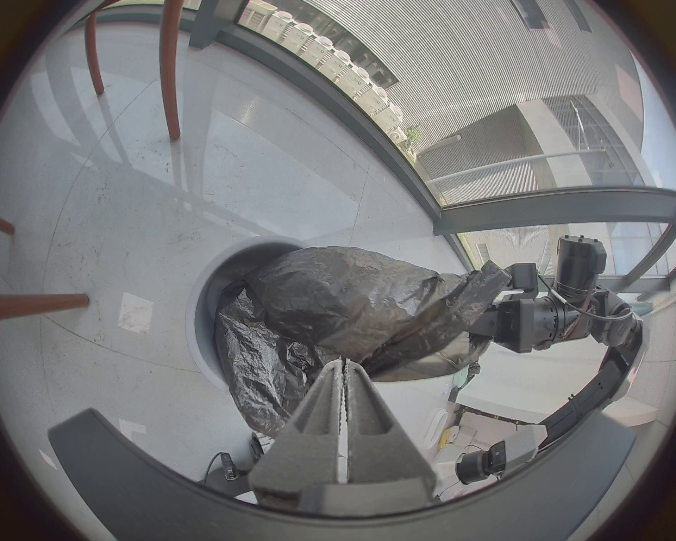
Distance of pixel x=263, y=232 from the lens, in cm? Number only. 44.3
